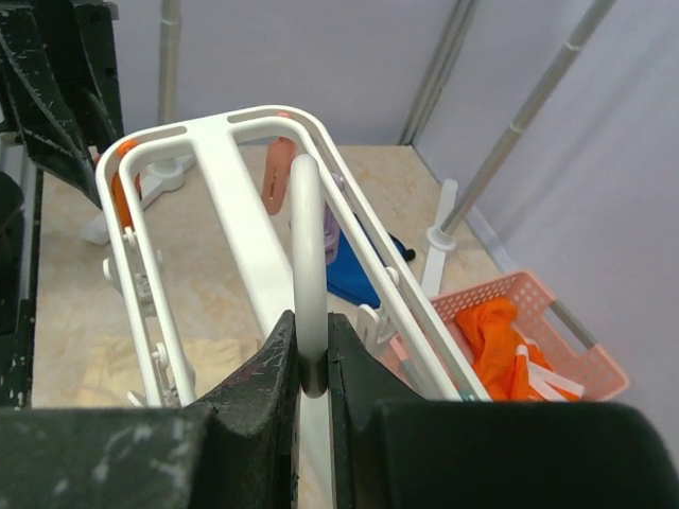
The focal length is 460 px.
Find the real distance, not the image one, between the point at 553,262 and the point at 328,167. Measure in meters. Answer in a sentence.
The real-world distance between the point at 553,262 and the point at 328,167 is approximately 0.587m.

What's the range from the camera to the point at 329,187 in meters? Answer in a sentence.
The z-distance from the camera to the point at 329,187 is 0.269m.

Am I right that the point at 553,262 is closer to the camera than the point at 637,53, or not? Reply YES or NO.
NO

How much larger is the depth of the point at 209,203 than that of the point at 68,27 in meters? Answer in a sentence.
The distance from the camera to the point at 209,203 exceeds that to the point at 68,27 by 0.454m.

